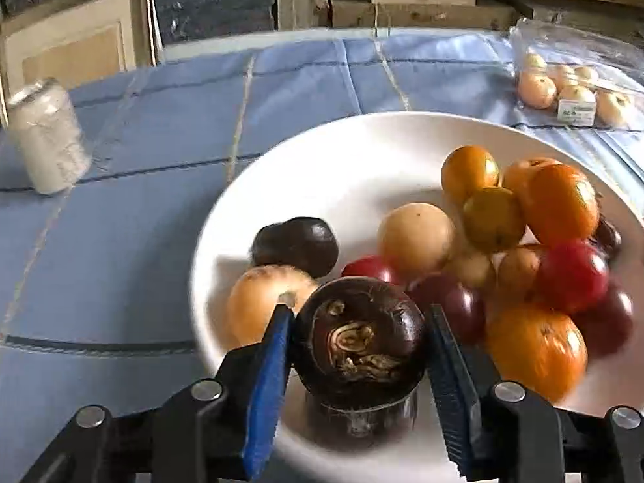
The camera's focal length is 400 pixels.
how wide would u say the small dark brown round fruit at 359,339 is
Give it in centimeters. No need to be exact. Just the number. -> 4
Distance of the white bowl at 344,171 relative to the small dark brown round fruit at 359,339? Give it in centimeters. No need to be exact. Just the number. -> 18
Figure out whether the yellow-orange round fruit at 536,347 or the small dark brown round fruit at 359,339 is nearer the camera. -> small dark brown round fruit
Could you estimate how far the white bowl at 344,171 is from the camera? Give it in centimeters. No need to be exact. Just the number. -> 27
